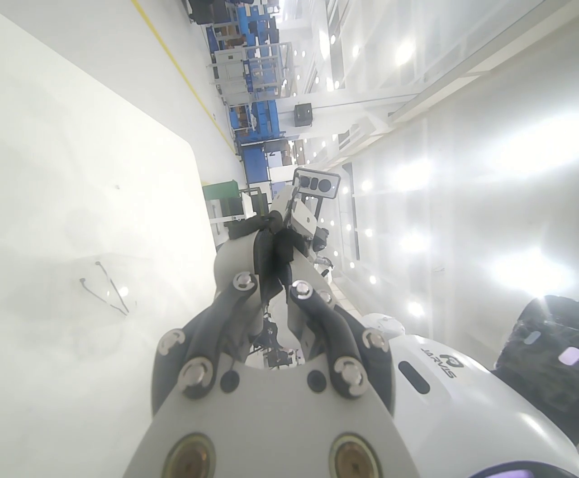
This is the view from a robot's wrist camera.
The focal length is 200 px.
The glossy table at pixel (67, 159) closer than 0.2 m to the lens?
No.
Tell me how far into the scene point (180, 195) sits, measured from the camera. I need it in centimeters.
60.4 cm.
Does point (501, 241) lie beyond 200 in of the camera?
No.
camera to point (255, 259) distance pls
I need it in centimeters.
10.8 cm.
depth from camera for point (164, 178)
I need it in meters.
0.525 m.
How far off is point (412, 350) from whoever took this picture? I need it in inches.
16.7 in.
